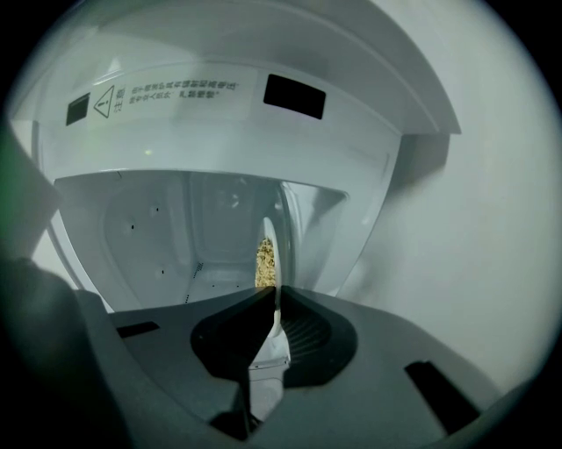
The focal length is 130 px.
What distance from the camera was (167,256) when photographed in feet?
0.700

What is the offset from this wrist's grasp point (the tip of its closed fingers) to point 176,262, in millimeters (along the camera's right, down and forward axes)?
(-224, 33, 135)

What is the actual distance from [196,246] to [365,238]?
379 millimetres

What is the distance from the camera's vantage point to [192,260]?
1.036 feet

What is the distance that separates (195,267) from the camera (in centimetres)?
32.0

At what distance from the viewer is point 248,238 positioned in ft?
1.111

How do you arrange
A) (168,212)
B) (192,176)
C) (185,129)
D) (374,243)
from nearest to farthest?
(185,129), (374,243), (168,212), (192,176)

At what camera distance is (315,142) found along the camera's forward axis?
0.153 ft

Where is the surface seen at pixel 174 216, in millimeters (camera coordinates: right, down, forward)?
(-220, -15, 231)

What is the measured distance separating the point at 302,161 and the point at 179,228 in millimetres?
313

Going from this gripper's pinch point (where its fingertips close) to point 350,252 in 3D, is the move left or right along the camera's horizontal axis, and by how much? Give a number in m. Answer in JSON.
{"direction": "right", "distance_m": 0.054}

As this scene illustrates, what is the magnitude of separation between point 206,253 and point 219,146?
36.6 cm

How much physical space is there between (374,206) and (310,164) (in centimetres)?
4.9

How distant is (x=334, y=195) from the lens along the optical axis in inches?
2.85

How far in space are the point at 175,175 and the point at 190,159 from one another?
0.256 m

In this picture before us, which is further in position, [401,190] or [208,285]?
[208,285]

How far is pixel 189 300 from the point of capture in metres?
0.239

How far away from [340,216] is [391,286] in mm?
66

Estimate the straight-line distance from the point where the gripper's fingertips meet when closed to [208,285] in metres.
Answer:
0.286

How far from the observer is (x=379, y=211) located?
0.072 m

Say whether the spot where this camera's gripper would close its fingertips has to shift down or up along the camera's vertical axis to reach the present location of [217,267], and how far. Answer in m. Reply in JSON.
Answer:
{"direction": "down", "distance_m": 0.075}

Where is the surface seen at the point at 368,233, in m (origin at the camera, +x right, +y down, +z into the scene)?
(0.057, 0.007, 0.078)

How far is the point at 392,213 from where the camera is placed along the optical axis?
7.7 cm

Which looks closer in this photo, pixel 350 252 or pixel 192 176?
pixel 350 252

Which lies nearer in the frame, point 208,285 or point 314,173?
point 314,173

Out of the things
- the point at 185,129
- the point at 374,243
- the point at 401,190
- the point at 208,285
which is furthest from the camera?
the point at 208,285

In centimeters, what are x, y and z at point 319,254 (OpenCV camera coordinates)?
(2.7, 2.2, 8.9)
